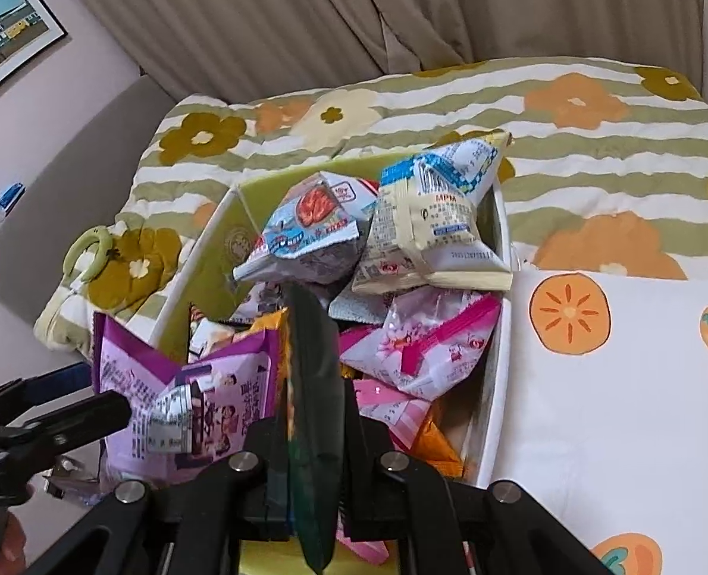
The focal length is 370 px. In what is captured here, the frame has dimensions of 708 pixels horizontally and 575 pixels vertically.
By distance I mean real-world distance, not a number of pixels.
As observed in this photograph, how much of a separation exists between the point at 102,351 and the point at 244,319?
14.7cm

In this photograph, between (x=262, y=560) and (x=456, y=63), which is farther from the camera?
(x=456, y=63)

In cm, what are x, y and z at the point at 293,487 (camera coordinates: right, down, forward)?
(-1.2, 4.3, 6.8)

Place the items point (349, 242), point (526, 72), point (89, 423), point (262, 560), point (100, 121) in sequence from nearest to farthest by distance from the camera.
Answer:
point (89, 423)
point (262, 560)
point (349, 242)
point (526, 72)
point (100, 121)

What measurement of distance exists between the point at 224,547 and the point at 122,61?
1772 millimetres

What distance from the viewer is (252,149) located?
3.476 ft

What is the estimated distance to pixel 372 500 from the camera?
0.230 ft

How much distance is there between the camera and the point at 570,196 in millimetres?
585

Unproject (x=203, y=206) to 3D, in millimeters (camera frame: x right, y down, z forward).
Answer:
(-405, -223, 914)

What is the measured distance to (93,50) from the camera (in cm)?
98.5

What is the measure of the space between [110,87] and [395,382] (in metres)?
1.605

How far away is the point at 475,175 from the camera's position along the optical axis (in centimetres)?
20.6

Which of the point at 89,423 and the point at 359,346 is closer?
the point at 89,423

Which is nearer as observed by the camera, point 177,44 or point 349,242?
point 349,242

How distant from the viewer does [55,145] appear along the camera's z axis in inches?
35.57

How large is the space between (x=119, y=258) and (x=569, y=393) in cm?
97.9

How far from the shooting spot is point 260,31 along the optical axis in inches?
44.78

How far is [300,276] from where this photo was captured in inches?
10.79

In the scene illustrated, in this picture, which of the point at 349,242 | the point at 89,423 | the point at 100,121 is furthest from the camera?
the point at 100,121

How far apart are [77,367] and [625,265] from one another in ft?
2.323

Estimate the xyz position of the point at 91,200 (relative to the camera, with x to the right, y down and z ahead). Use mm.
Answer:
(-894, -312, 996)

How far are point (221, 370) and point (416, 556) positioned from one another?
0.479 feet

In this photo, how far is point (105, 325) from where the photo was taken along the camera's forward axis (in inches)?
6.66
